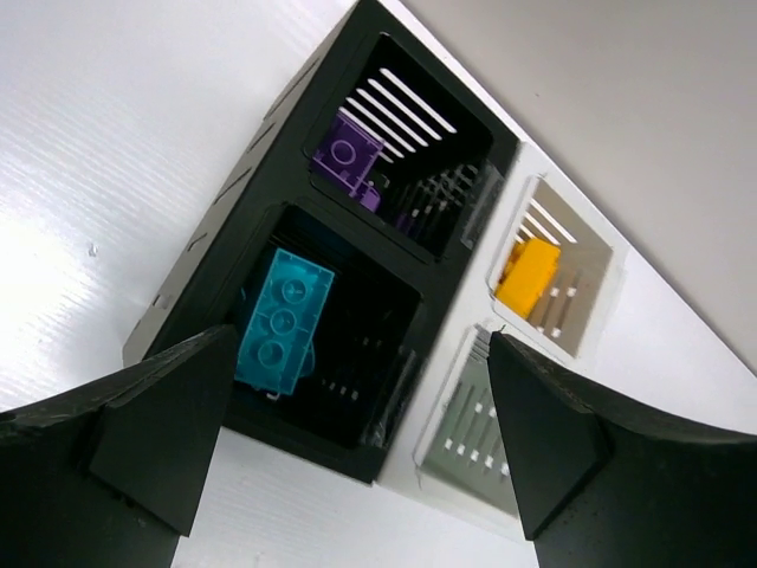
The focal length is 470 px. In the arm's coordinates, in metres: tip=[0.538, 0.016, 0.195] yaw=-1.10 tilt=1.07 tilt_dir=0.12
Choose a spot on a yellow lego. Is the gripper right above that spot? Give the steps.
Yellow lego: pixel (532, 263)
Spot straight below the gripper: (276, 335)
Error right in the image ≈ 0.156 m
Error up in the image ≈ 0.044 m
Image right, in the arm's axes = (cos(yaw), sin(yaw)) = (cos(-1.10), sin(-1.10)) = (0.454, -0.891)
Image up, in the arm's axes = (-sin(yaw), cos(yaw)) = (0.891, 0.454)
Move = error right × image right + error up × image up = 0.156 × (0.454, -0.891) + 0.044 × (0.891, 0.454) = (0.110, -0.119) m
New position = tip + move = (0.538, 0.016) + (0.110, -0.119) = (0.648, -0.103) m
Length of the move = √(0.110² + (-0.119)²) = 0.162 m
Lined up (within 0.02 m)? 0.162 ≥ 0.02, so no
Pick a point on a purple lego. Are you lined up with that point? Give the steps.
Purple lego: pixel (348, 150)
Spot straight below the gripper: (276, 335)
Error right in the image ≈ 0.037 m
Error up in the image ≈ 0.098 m
Image right, in the arm's axes = (cos(yaw), sin(yaw)) = (cos(-1.10), sin(-1.10)) = (0.454, -0.891)
Image up, in the arm's axes = (-sin(yaw), cos(yaw)) = (0.891, 0.454)
Move = error right × image right + error up × image up = 0.037 × (0.454, -0.891) + 0.098 × (0.891, 0.454) = (0.104, 0.012) m
New position = tip + move = (0.538, 0.016) + (0.104, 0.012) = (0.642, 0.028) m
Length of the move = √(0.104² + 0.012²) = 0.105 m
Lined up (within 0.02 m)? 0.105 ≥ 0.02, so no
